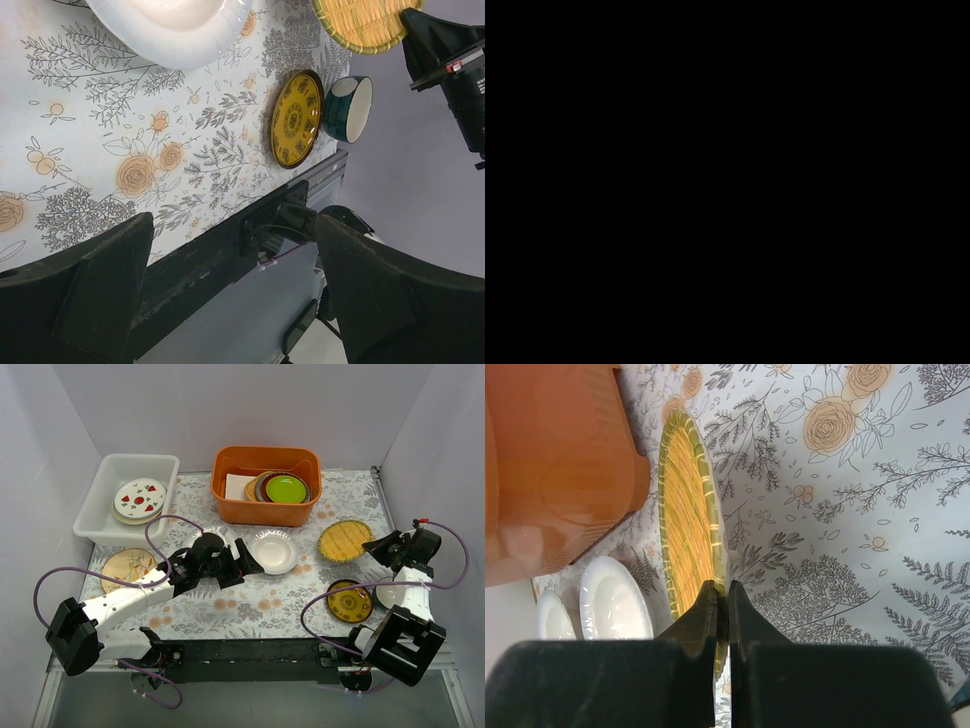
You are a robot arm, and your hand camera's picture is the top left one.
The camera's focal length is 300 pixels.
Input: From the camera, how far is the brown-gold plate at column 296, row 117, in inches?
Output: 18.4 in, roughly.
Input: Range to the white plate at column 170, row 26, in inches?
Output: It's roughly 9.1 in from the lens.
Input: Which is closest to the camera between the surface at column 200, row 160 and the teal-and-white bowl at column 350, row 107?
Output: The surface at column 200, row 160 is closest.
Input: Please report the distance between the lens and the surface at column 26, row 292. Report lengths in inches.
Output: Somewhere near 2.4 in.
Input: How far away does the surface at column 382, row 299 sit from the point where this was shot, in inches?
Output: Approximately 3.2 in.
Input: Report the point-to-point distance between the brown-gold plate at column 296, row 117 and the white plate at column 170, row 26. Report lengths in inches.
Output: About 11.0 in apart.
Input: Depth estimate for the surface at column 449, row 175, please. Report lengths in inches.
Output: 22.6 in from the camera.
Input: What's the 3D distance the surface at column 235, row 139 to the surface at column 62, row 341, in inches?
Output: Straight line: 12.6 in.
